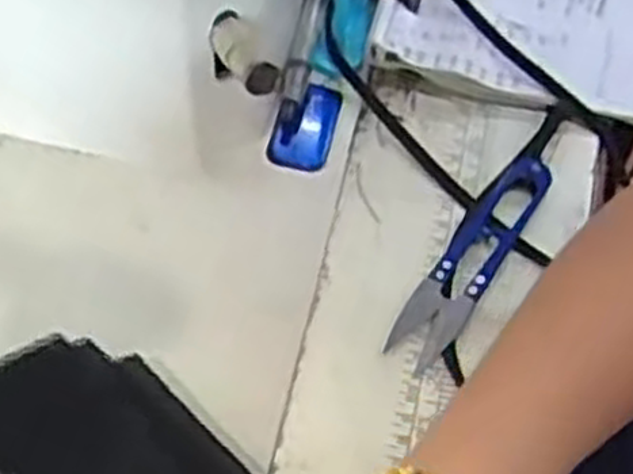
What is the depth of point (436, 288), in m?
0.45
